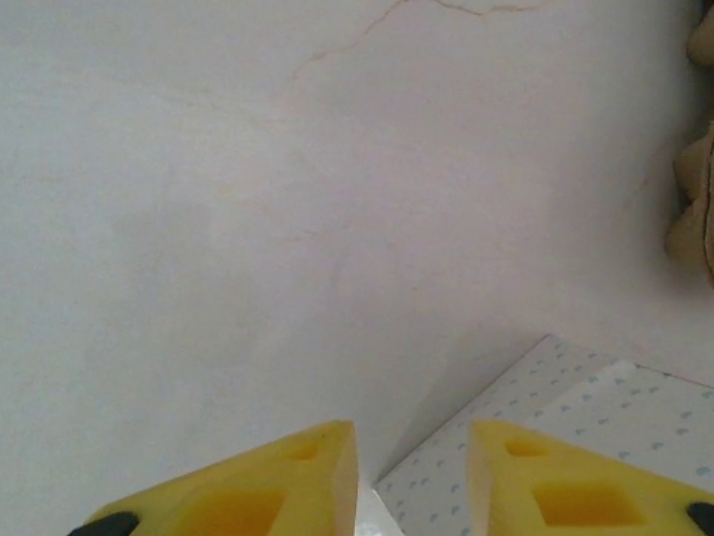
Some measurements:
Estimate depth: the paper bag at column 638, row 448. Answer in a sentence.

The paper bag at column 638, row 448 sits about 190 millimeters away.

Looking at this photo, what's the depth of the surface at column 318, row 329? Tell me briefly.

Around 246 millimeters.

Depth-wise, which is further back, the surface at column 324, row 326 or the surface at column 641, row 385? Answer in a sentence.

That's the surface at column 324, row 326.

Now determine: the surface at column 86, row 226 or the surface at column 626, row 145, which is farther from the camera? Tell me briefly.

Looks like the surface at column 626, row 145.

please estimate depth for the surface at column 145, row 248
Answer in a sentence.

The depth is 224 millimeters.

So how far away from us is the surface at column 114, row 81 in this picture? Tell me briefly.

Roughly 217 millimeters.

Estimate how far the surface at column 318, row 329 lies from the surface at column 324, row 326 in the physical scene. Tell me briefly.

3 millimeters or so.

